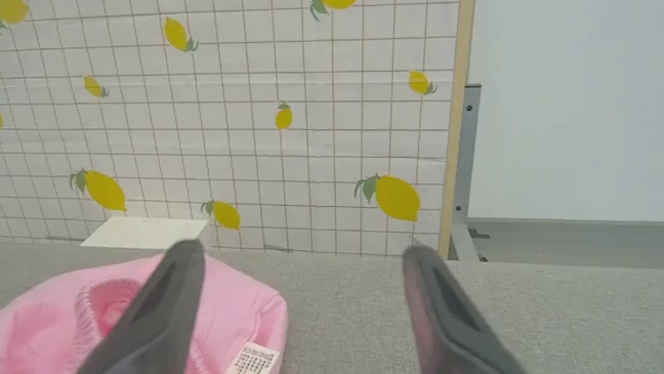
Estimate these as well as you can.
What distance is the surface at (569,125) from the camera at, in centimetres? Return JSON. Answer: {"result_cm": 91.5}
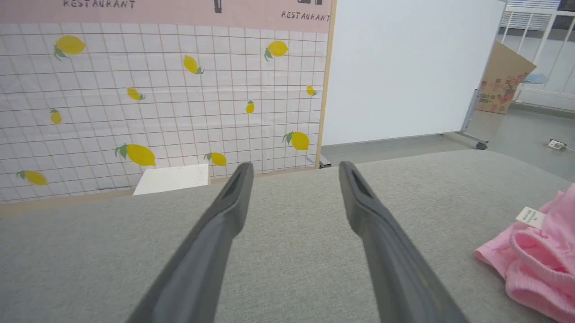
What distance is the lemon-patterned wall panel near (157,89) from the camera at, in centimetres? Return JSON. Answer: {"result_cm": 62.8}
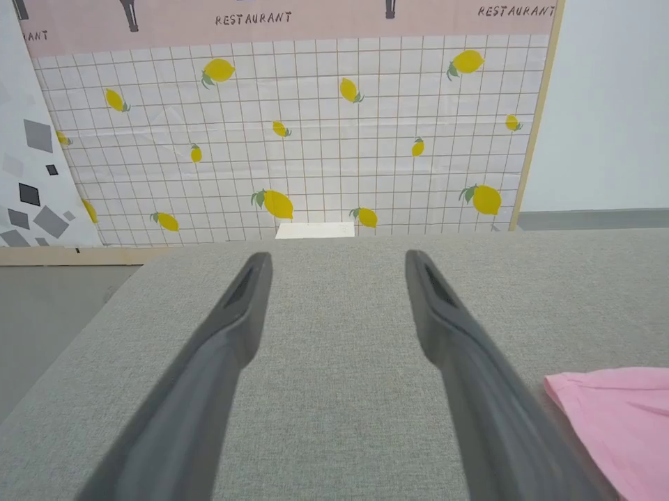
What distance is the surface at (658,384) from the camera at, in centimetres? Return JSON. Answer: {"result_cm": 23.9}
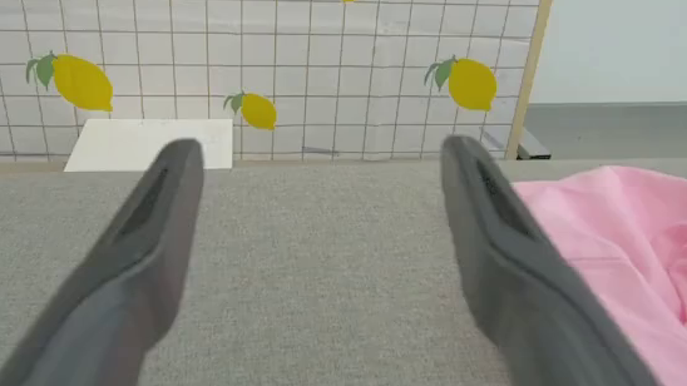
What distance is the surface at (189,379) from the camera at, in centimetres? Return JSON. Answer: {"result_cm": 26.0}
